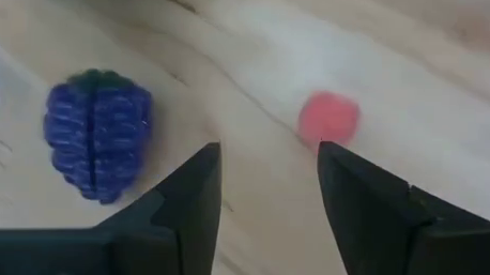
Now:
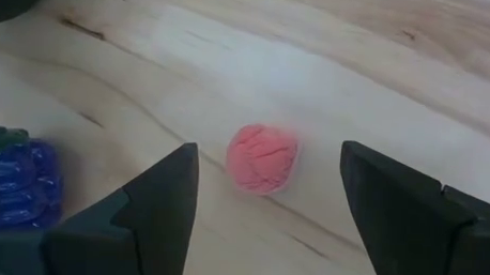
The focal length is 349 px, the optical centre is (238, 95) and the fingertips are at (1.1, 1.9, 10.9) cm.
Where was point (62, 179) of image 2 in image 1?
[151, 124]
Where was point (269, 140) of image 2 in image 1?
[333, 109]
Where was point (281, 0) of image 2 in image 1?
out of view
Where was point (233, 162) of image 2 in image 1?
[302, 124]
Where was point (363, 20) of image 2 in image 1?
[421, 17]
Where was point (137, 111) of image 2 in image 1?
[219, 75]
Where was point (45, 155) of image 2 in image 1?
[146, 100]
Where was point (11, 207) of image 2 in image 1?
[121, 135]
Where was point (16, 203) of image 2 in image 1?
[125, 133]
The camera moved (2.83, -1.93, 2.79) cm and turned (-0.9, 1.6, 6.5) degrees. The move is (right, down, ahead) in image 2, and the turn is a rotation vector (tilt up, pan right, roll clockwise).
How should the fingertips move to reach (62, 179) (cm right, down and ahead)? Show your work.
Same point in image 1: (151, 124)
Lens distortion: small
Without the rotation = (151, 124) rotated by (0.9, -1.6, -6.5) degrees = (144, 129)
Shift in x = 144 - 62 = 82 px
Pixels from centre = 144 - 238 = -94 px
Depth = (focal length * move right - pixels from centre * move ahead) / shift = (349 * 2.83 - (-94) * 2.79) / 82 = (987.67 - (-262.26)) / 82 = 1249.93 / 82 = 15.2 cm
Right of the camera = (x - centre x) * depth / focal length = (62 - 238) * 15.2 / 349 = -7.7 cm
Down from the camera = (y - centre y) * depth / focal length = (179 - 95) * 15.2 / 349 = 3.7 cm
Offset = (right, down, depth) - fingertips = (-7.7, 3.7, 15.2) - (1.1, 1.9, 10.9) = (-8.8, 1.8, 4.3) cm
Would closing now pinch that exact spot? no
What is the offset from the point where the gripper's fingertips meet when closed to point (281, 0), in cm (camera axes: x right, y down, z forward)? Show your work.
Same point in image 1: out of view, so can't triangulate
Depth ≈ 14.8 cm
Right of the camera = (x - centre x) * depth / focal length = (281 - 238) * 14.8 / 349 = 1.8 cm
Down from the camera = (y - centre y) * depth / focal length = (0 - 95) * 14.8 / 349 = -4.0 cm
Offset = (right, down, depth) - fingertips = (1.8, -4.0, 14.8) - (1.1, 1.9, 10.9) = (0.7, -5.9, 3.9) cm
Would closing now pinch that exact spot? no
